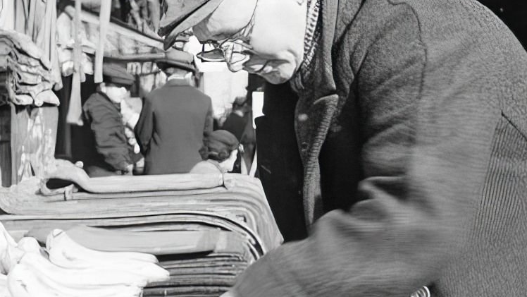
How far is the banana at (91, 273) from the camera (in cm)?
234.8
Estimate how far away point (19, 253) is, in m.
2.40
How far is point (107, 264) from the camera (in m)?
2.44
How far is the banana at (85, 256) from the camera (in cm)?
252.3
